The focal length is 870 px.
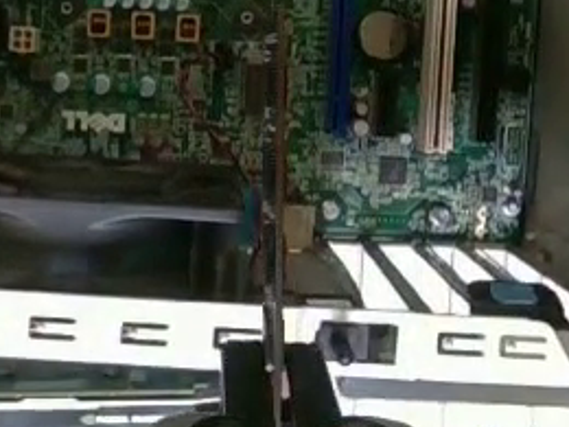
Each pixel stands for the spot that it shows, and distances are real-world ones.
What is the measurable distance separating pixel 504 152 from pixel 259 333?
7.68 inches

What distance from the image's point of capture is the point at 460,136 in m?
0.367

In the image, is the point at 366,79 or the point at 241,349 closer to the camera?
the point at 241,349

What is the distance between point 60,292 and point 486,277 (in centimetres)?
17.3

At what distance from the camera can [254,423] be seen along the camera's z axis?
12.2cm

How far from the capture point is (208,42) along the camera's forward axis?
0.352 meters

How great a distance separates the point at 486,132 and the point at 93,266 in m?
0.198

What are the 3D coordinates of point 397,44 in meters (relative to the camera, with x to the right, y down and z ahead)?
(0.046, -0.069, 0.351)

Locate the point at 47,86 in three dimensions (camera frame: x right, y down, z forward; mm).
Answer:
(-99, -53, 350)

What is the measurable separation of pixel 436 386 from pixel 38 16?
212 mm

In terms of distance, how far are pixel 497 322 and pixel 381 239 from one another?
159 millimetres

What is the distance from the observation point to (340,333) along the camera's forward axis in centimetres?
21.4

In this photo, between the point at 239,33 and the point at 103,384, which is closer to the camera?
the point at 103,384

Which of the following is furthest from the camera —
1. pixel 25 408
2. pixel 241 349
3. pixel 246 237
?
pixel 25 408

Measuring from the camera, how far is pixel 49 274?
0.723ft

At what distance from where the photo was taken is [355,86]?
360 millimetres

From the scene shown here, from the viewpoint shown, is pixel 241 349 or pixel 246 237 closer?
pixel 241 349

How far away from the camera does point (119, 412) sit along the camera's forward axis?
31.2 cm

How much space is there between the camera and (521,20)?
0.361 metres

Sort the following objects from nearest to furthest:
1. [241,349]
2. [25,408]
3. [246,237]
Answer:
[241,349]
[246,237]
[25,408]

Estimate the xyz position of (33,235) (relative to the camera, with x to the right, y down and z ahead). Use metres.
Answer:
(-0.064, 0.006, 0.219)

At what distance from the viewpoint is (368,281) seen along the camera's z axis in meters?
0.304

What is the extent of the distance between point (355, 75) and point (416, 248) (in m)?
0.075
